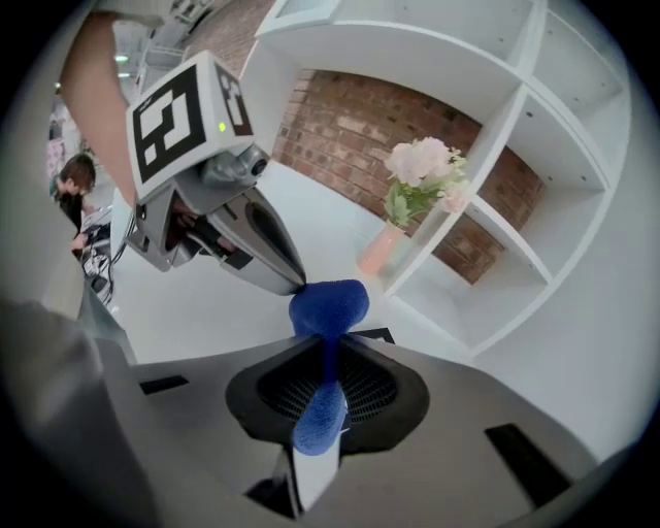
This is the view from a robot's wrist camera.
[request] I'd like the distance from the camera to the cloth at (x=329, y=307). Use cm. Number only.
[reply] 11.7
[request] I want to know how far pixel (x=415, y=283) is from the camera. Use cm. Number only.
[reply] 40.6
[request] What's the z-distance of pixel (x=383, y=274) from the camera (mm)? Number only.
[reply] 389
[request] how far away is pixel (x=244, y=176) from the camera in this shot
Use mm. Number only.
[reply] 104
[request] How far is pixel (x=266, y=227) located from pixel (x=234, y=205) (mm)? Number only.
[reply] 48
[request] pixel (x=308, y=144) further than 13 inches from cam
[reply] Yes.
